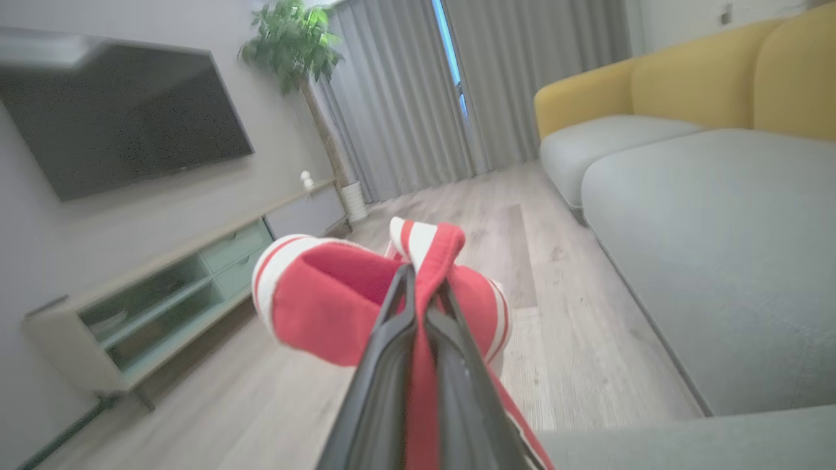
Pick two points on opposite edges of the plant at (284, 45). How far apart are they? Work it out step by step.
Physical size ≈ 76.1 cm
Opposite edges: (242, 59), (329, 32)
Apparent size = √((329 − 242)² + (59 − 32)²) = 91 px
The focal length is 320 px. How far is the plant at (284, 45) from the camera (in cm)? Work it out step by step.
Distance = focal length × physical size ÷ apparent size = 320 × 76.1 ÷ 91 = 267.6 cm
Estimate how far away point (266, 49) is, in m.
2.463
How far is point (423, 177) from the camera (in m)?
3.593
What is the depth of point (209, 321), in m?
1.508
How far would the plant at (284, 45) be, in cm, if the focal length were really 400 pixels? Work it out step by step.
Distance = focal length × physical size ÷ apparent size = 400 × 76.1 ÷ 91 = 334.5 cm
